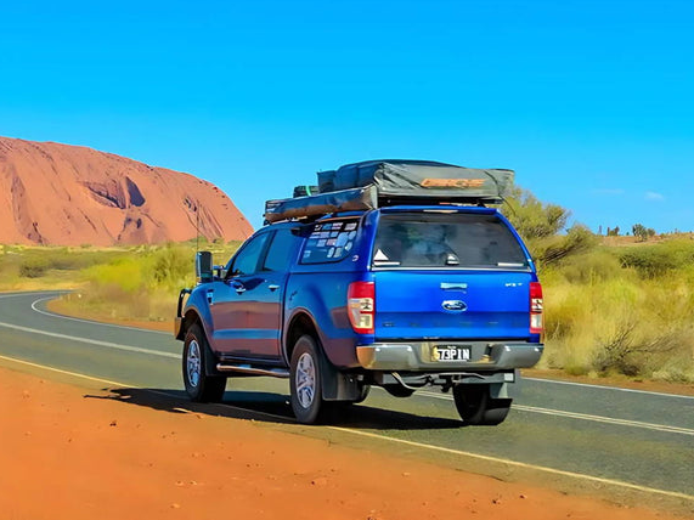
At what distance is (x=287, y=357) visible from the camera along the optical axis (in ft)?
40.0

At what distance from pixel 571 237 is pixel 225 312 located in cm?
2295

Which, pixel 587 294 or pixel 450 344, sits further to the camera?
pixel 587 294

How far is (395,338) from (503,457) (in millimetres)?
1465

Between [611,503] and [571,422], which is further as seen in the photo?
[571,422]

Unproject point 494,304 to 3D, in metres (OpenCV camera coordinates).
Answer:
(1.15, 0.35, 11.28)

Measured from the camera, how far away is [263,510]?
7.38 meters

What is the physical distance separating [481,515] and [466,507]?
0.28 m

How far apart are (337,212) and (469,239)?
3.75ft

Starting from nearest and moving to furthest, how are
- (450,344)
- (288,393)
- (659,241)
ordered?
(450,344)
(288,393)
(659,241)

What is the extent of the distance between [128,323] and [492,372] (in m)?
24.4

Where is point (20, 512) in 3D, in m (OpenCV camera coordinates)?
(-1.69, 1.31, 7.09)

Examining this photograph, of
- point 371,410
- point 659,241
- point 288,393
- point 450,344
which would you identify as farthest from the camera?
point 659,241

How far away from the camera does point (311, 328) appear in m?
11.7

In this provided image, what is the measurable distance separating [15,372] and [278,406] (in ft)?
18.3

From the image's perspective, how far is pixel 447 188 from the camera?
38.7ft

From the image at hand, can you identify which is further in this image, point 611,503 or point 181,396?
point 181,396

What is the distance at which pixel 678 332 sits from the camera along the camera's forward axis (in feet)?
63.0

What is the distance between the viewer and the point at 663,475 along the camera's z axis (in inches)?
356

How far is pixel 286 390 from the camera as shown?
16.0m

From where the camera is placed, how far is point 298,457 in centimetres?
968

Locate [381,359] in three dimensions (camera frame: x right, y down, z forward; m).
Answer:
(0.25, 0.76, 10.83)

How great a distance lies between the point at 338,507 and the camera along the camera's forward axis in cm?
756
